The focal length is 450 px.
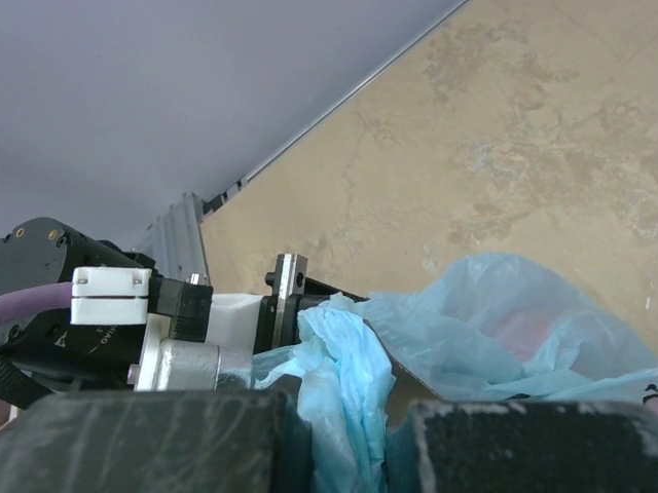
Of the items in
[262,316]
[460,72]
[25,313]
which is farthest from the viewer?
[460,72]

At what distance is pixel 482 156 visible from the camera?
0.441 metres

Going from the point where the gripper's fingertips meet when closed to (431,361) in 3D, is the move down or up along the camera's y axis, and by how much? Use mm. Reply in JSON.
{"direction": "down", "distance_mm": 22}

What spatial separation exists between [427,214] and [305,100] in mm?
311

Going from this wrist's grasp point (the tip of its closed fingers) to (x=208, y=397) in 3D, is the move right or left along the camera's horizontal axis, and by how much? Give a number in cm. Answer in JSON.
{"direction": "left", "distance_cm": 1.7}

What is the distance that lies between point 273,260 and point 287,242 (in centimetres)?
2.7

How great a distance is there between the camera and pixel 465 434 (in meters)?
0.031

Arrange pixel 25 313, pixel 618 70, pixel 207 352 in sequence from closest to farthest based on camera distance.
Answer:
pixel 207 352, pixel 25 313, pixel 618 70

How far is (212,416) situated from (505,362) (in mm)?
202

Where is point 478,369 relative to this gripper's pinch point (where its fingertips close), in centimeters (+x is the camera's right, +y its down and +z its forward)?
(6.2, 2.9, 5.5)

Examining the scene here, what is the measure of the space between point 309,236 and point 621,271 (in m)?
0.322

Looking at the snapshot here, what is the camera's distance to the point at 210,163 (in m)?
0.693

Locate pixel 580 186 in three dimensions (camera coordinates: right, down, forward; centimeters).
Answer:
(21.6, -5.2, 36.9)

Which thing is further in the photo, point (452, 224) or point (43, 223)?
point (452, 224)

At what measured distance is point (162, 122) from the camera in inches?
24.62

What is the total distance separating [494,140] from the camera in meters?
0.441

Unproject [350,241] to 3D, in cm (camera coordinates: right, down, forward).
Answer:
(2.4, -0.5, 49.1)

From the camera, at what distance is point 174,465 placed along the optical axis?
31 mm

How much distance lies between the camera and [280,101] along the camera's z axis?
65.3 centimetres

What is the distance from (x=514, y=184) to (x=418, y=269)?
4.71 inches

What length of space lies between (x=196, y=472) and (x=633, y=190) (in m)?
0.407

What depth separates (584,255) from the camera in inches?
13.49

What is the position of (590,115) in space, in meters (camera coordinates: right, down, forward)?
(0.239, -0.120, 0.392)

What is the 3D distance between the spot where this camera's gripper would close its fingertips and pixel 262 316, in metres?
0.042

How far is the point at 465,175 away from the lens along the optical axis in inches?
17.46

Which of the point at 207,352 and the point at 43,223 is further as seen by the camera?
the point at 43,223

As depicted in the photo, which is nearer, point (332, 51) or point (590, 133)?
point (590, 133)
